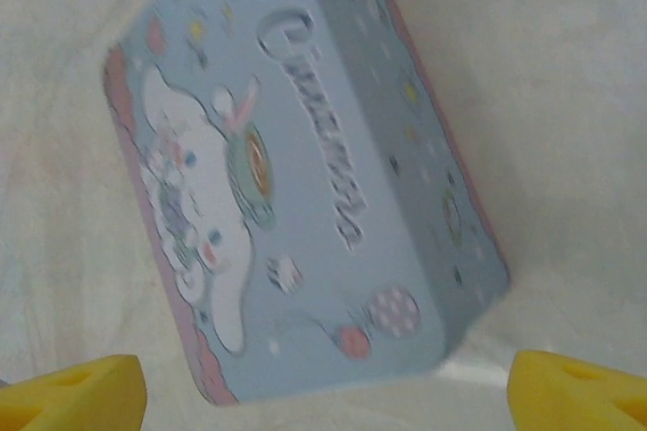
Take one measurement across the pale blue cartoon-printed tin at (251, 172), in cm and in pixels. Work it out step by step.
True span ≈ 14.0 cm
Edge pixels: (142, 207), (438, 114)
Span in pixels = √((438 - 142)² + (207 - 114)²) = 310 px
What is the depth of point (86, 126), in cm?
38.5
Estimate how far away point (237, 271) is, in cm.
17.5
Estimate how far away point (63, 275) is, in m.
0.443
